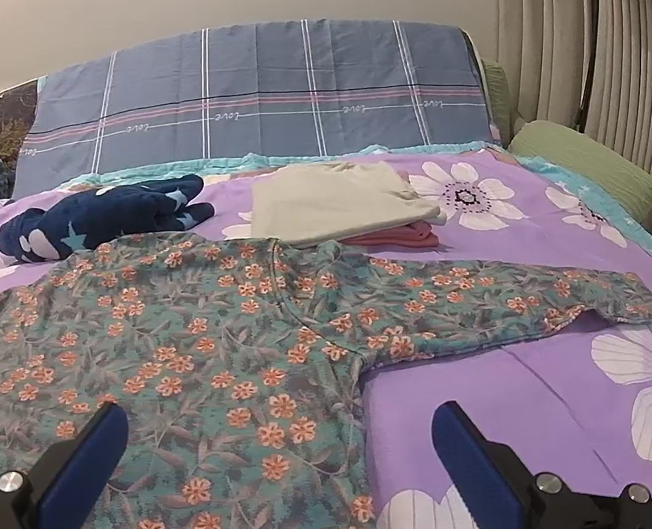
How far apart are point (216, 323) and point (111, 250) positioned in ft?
0.698

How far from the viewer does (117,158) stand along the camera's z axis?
34.27 inches

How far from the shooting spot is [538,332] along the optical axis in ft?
0.917

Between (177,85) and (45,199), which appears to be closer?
(45,199)

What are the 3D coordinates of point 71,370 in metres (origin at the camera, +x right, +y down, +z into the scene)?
(-0.225, 0.091, 0.263)

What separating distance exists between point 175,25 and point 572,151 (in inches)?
53.29

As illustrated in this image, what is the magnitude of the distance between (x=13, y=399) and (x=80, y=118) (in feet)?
3.206

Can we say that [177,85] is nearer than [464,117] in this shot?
Yes

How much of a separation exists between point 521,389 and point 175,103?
3.462 ft

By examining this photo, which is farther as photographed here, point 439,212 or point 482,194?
point 482,194

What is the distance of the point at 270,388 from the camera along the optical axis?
258 millimetres

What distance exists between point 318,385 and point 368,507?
0.322 feet

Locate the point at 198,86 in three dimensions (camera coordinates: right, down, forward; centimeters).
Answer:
(-35.4, -52.8, 95.1)

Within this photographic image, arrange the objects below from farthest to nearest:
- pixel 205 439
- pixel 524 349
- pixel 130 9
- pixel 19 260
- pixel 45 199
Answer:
pixel 130 9
pixel 45 199
pixel 19 260
pixel 524 349
pixel 205 439

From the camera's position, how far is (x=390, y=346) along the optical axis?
0.876ft

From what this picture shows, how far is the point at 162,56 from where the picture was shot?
0.947 metres

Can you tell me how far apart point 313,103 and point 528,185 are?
2.085 ft

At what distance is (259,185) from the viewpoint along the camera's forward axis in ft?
1.796

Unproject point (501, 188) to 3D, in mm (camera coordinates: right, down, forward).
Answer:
(364, -161, 699)

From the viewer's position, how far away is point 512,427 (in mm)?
214

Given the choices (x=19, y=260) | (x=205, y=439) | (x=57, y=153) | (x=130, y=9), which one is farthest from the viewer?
(x=130, y=9)

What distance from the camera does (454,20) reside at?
1.236 meters

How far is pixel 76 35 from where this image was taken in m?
0.958
